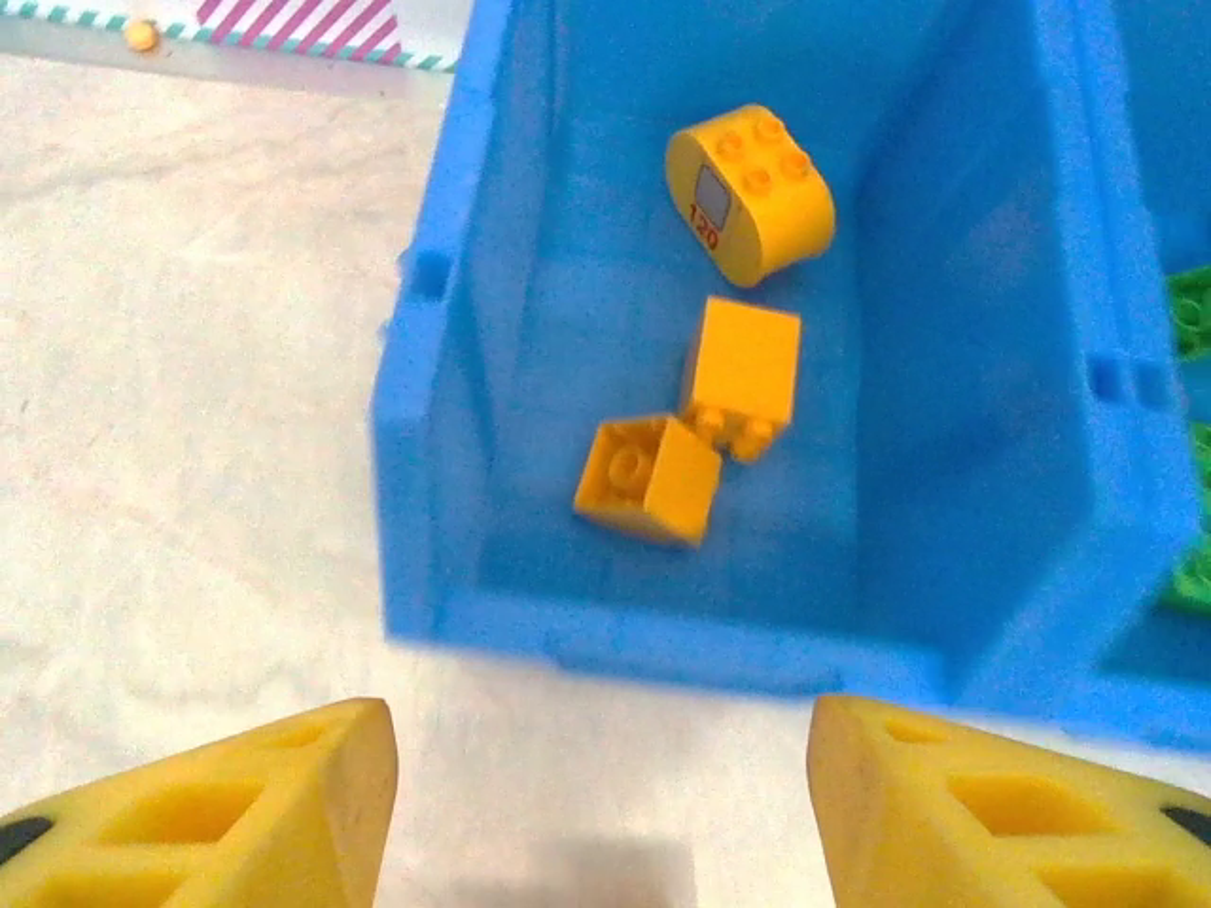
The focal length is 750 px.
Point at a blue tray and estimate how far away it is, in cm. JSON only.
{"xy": [426, 379], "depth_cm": 14.3}
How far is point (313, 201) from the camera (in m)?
0.287
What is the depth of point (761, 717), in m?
0.232
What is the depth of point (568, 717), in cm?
22.8
